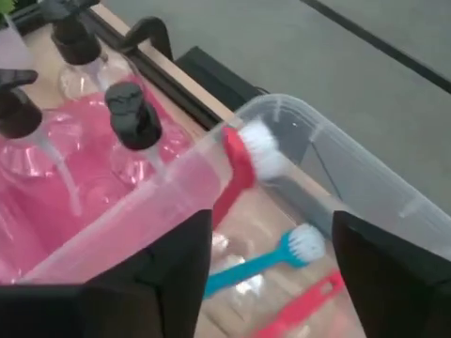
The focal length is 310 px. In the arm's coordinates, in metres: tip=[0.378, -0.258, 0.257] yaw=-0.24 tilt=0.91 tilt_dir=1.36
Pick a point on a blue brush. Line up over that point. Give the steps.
Blue brush: at (266, 258)
Going straight down, the gripper lands at: (264, 311)
Gap right in the image ≈ 0.004 m
Gap up in the image ≈ 0.047 m
Image right, in the arm's axes = (cos(yaw), sin(yaw)) = (cos(-0.24), sin(-0.24)) = (0.971, -0.238)
Image up, in the arm's axes = (-sin(yaw), cos(yaw)) = (0.238, 0.971)
Move = gap right × image right + gap up × image up = 0.004 × (0.971, -0.238) + 0.047 × (0.238, 0.971) = (0.015, 0.045) m
Goal = tip + move = (0.378, -0.258) + (0.015, 0.045) = (0.393, -0.213) m
Distance to move = √(0.015² + 0.045²) = 0.047 m
Lined up before moving (within 0.02 m)? 0.047 ≥ 0.02, so no
